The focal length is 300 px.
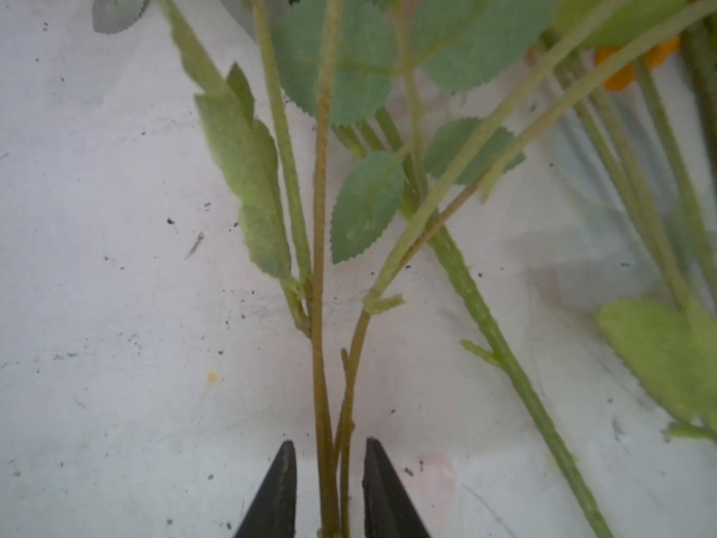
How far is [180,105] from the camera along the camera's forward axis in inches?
4.87

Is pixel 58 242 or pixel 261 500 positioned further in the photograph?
pixel 58 242

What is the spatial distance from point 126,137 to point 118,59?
0.033 metres

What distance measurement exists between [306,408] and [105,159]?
0.129 meters

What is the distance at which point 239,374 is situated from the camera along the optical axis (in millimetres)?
114

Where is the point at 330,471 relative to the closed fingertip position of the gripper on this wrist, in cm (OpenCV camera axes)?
(0.0, 1.6, 1.8)

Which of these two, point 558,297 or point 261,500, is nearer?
point 261,500

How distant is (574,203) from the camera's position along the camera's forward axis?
0.409ft

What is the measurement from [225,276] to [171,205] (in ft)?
0.119

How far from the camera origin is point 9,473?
0.106 metres

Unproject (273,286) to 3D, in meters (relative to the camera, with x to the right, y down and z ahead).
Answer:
(-0.035, 0.007, 0.118)

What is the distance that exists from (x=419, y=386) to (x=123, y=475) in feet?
0.403

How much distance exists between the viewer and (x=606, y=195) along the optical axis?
4.93 inches

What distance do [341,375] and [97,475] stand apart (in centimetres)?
10.6

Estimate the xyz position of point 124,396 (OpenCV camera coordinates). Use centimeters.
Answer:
(-9.5, 4.8, 11.1)

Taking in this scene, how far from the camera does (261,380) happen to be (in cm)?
11.4

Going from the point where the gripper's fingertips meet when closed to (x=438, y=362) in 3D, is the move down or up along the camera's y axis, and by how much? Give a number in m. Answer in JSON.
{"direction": "up", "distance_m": 0.021}

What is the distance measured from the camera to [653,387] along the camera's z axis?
88 mm

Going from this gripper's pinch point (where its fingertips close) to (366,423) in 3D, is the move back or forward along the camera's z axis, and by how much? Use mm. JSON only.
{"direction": "forward", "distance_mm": 23}

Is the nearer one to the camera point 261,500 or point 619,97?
point 261,500

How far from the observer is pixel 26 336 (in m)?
0.112

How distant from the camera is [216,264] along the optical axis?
0.118m

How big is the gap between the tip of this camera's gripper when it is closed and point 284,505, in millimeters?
29

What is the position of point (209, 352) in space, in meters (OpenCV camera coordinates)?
(-0.060, 0.031, 0.114)

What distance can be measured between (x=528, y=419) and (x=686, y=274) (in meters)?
0.077
